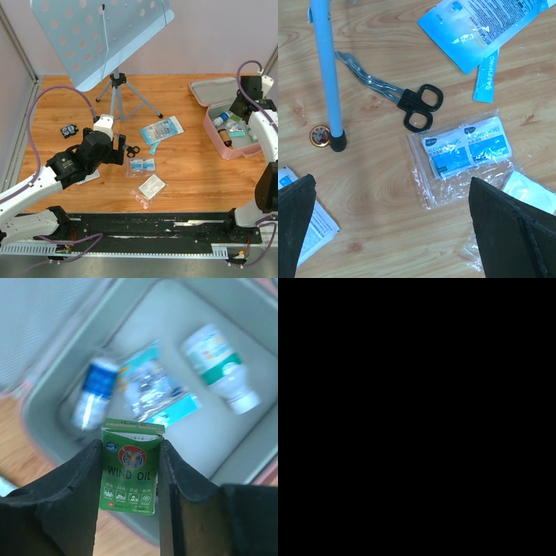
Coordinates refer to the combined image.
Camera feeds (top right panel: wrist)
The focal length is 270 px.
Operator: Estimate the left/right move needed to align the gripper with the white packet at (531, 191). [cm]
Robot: 16.5cm right.
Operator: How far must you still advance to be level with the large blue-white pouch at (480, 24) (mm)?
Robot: About 256mm.
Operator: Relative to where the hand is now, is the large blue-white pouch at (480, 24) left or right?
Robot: Right.
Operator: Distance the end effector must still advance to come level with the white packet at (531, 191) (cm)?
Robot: About 8.3cm.
